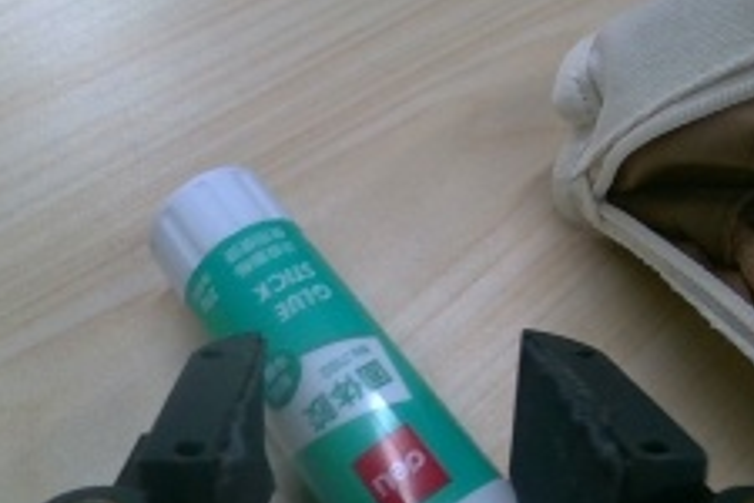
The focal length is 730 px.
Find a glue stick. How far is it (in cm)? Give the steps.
Position in the image: (403, 481)
Edges: (308, 482), (433, 397)
Span in pixels = sqrt((433 - 308)^2 + (482 - 397)^2) = 151 px
True span: about 2.3 cm
Depth = focal length * true span / span in pixels = 730 * 2.3 / 151 = 11.1 cm
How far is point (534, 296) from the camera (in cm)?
15.0
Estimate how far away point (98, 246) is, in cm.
15.2
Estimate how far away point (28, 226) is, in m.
0.154
